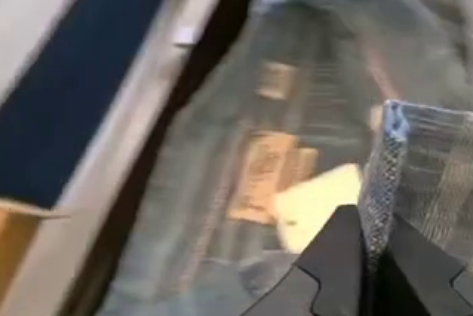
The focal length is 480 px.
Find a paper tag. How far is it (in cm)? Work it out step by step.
Position in the image: (272, 143)
Endpoints: (247, 220), (274, 132)
Size in pixels = √((274 − 247)² + (220 − 132)²) = 92 px
Physical size ≈ 5.1 cm
Distance = focal length × physical size / size in pixels = 480 × 5.1 / 92 = 26.6 cm
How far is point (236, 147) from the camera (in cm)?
27.3
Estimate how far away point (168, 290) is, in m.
0.25
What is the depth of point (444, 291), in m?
0.07
